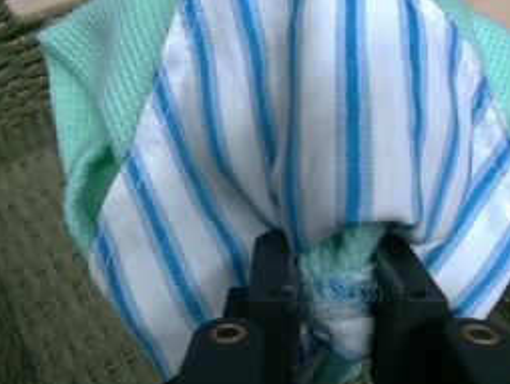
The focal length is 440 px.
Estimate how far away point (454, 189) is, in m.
0.09
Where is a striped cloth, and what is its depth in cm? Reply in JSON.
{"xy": [322, 129], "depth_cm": 8.0}
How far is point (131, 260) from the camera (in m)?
0.10
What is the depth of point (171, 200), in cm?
9.8
